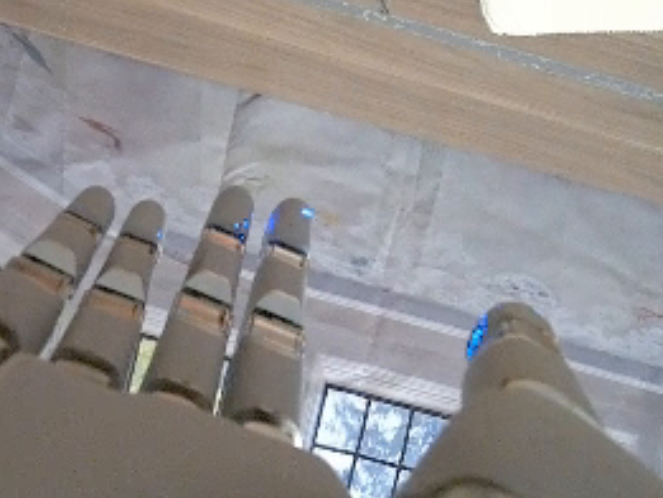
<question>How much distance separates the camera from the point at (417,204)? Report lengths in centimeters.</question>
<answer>Around 73.9 centimeters</answer>
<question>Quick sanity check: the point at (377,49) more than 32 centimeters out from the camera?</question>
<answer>Yes</answer>
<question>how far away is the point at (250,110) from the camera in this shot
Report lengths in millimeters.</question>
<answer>Around 680 millimeters</answer>
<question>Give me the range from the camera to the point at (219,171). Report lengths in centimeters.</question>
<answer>Around 66.6 centimeters</answer>
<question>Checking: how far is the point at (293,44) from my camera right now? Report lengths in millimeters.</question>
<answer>Around 519 millimeters</answer>
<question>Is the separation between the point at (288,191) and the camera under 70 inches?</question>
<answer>Yes</answer>
